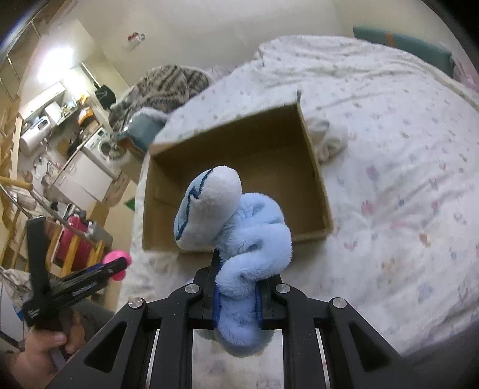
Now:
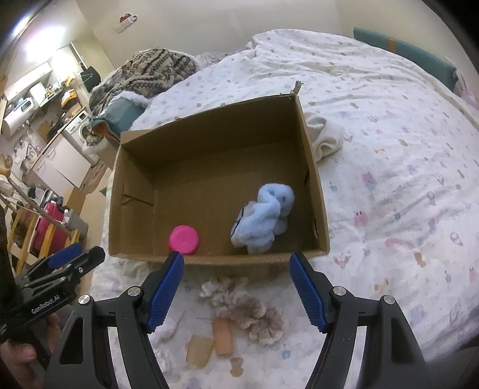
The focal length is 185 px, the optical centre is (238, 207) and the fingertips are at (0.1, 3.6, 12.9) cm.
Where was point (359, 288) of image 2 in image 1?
[367, 268]
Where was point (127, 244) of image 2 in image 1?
[160, 239]
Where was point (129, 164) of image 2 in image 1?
[158, 172]
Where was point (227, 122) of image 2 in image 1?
[243, 132]
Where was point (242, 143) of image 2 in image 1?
[258, 149]
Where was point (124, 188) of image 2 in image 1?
[155, 192]
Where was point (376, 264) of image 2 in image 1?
[383, 246]
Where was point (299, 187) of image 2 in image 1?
[309, 183]
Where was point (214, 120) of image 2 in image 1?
[231, 131]
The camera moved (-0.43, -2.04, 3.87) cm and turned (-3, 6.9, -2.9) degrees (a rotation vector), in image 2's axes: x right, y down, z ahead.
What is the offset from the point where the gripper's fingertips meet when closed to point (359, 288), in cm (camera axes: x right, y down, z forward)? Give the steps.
Same point in image 1: (367, 268)
Lens distortion: too large to triangulate
Estimated depth ≈ 16.3 cm
Right of the camera ≈ 14.0 cm
Down from the camera ≈ 9.4 cm
Offset = (right, down, depth) - fingertips = (14.0, 9.4, 16.3) - (0.1, 3.6, 12.9) = (13.9, 5.8, 3.4) cm
Between the fingers? no
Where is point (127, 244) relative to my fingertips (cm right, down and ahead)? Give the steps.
Same point in image 1: (160, 239)
Lens distortion: too large to triangulate
Estimated depth ≈ 24.9 cm
Right of the camera ≈ -17.4 cm
Down from the camera ≈ 5.8 cm
Offset = (right, down, depth) - fingertips = (-17.4, 5.8, 24.9) - (0.1, 3.6, 12.9) = (-17.5, 2.2, 12.0) cm
Between the fingers? no
